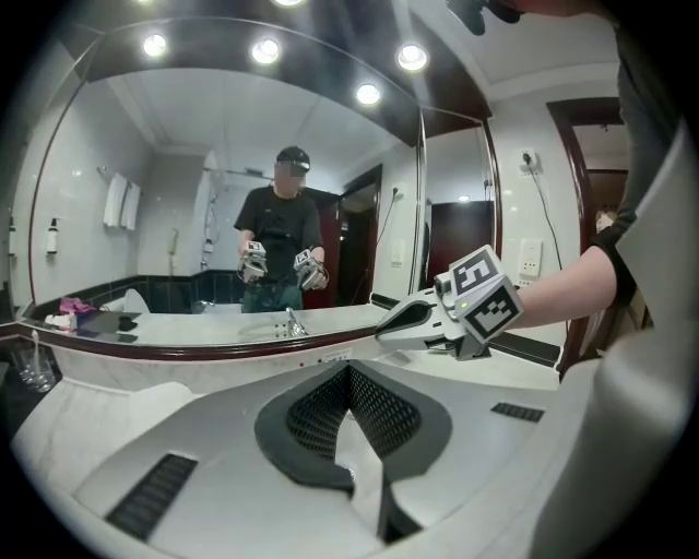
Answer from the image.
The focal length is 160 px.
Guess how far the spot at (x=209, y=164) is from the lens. 1131 mm
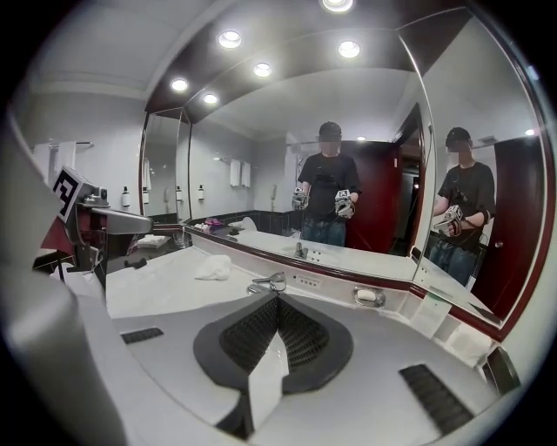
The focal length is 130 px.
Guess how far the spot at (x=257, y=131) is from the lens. 1767 mm
